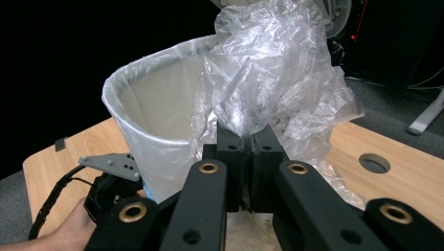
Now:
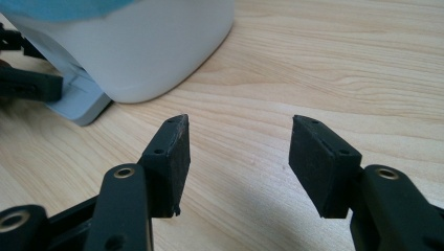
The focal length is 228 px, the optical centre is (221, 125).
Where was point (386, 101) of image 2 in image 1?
out of view
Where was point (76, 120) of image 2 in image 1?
out of view
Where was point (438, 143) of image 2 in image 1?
out of view
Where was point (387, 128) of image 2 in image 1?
out of view
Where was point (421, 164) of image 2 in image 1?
out of view
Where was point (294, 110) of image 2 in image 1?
out of view
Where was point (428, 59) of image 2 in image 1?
out of view
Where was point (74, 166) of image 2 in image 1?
out of view
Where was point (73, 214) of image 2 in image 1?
on the gripper
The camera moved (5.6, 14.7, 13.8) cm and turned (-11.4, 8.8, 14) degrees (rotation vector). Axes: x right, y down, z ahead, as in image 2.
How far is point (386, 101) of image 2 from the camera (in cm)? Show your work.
Match in image 1: out of view, so can't triangulate
Depth by eye ≈ 16.0 cm
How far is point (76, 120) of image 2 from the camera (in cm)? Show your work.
Match in image 1: out of view, so can't triangulate
Depth by eye ≈ 18.9 cm
